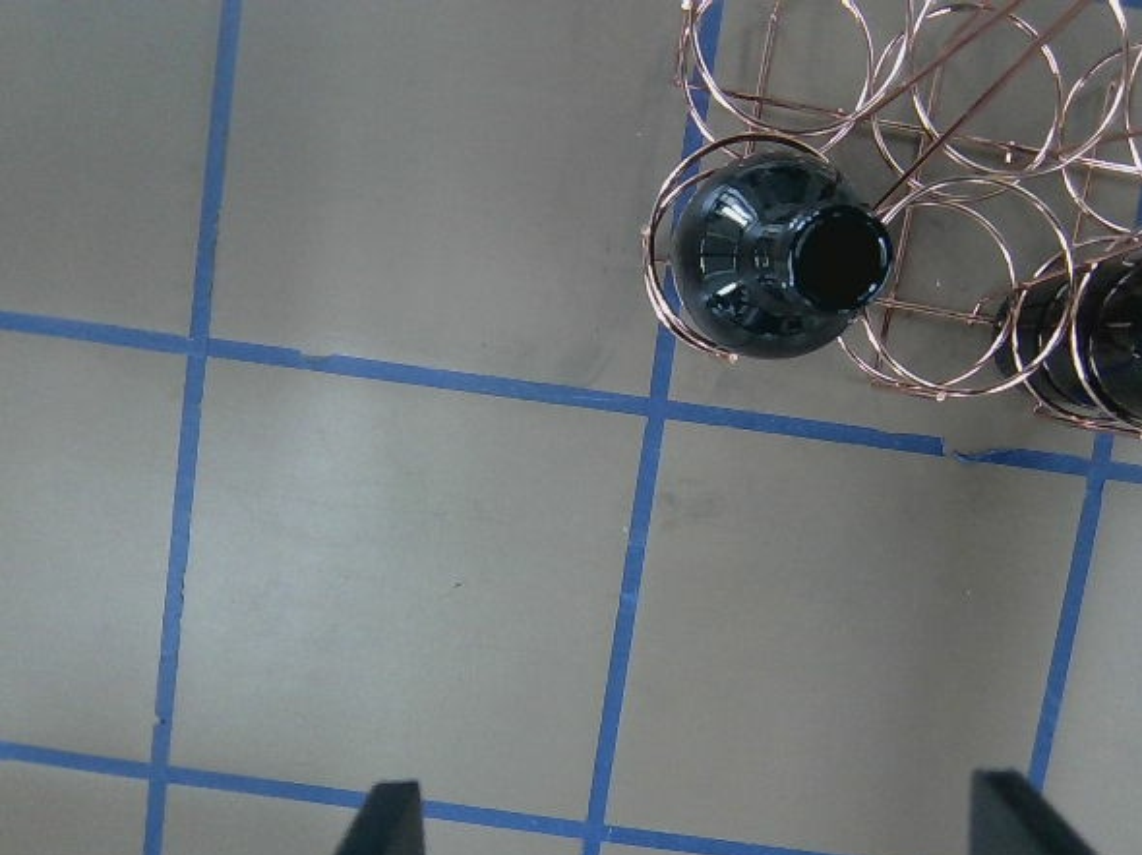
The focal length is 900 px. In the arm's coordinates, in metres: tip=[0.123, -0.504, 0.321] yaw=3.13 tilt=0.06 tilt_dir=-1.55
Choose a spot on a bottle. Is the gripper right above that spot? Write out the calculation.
Bottle: pixel (781, 252)
Spot straight below the gripper: (649, 542)
Error right in the picture ≈ 0.030 m
Error up in the picture ≈ 0.107 m
Picture right, in the arm's axes = (cos(yaw), sin(yaw)) = (cos(3.13), sin(3.13)) = (-1.000, 0.012)
Picture up, in the arm's axes = (-sin(yaw), cos(yaw)) = (-0.012, -1.000)
Move = error right × picture right + error up × picture up = 0.030 × (-1.000, 0.012) + 0.107 × (-0.012, -1.000) = (-0.031, -0.107) m
New position = tip + move = (0.123, -0.504) + (-0.031, -0.107) = (0.092, -0.611) m
Distance to move = √((-0.031)² + (-0.107)²) = 0.111 m
Lined up (within 0.02 m)? 0.111 ≥ 0.02, so no
